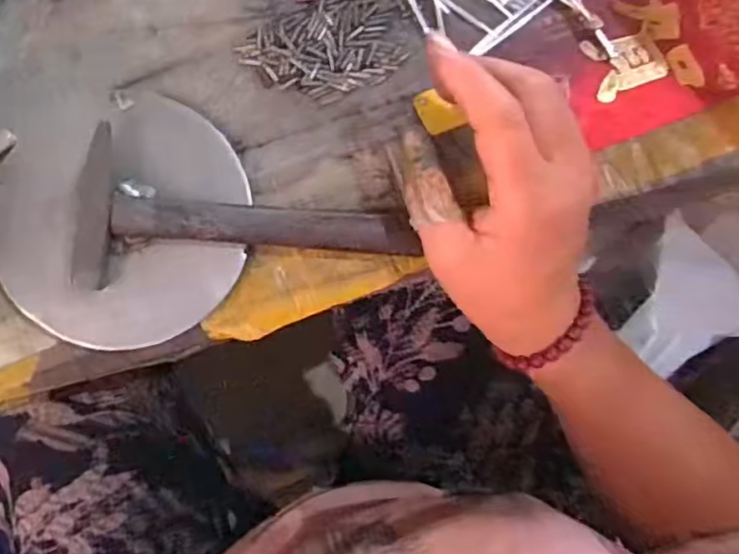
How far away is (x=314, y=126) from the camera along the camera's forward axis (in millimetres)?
341

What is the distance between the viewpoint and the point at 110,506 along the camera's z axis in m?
0.43

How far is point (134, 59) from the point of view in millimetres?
324

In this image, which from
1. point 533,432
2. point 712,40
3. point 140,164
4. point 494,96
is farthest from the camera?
point 533,432

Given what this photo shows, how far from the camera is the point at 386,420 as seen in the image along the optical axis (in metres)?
0.50

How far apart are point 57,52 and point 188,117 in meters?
0.08

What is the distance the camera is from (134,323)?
0.32 meters

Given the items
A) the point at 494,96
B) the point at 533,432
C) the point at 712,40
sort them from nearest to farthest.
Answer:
1. the point at 494,96
2. the point at 712,40
3. the point at 533,432

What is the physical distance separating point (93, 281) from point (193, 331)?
5.6cm

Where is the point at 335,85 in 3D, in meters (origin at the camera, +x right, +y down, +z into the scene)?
(-0.019, -0.104, 0.342)

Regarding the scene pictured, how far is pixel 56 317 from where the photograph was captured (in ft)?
1.00

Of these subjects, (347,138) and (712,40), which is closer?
(347,138)

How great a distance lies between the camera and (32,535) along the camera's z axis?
1.366 feet

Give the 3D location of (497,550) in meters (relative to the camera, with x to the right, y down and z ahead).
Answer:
(0.063, 0.137, 0.345)

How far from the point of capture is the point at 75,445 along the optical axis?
0.41 meters

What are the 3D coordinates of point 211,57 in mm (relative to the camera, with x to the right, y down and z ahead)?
(-85, -117, 332)

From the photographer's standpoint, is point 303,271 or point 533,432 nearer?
point 303,271

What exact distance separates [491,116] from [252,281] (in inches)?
5.71

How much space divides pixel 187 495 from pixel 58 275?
0.24 m

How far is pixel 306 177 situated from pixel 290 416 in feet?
1.99

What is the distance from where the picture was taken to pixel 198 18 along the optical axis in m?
0.33

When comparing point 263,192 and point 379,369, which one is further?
point 379,369

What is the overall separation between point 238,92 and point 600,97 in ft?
0.66
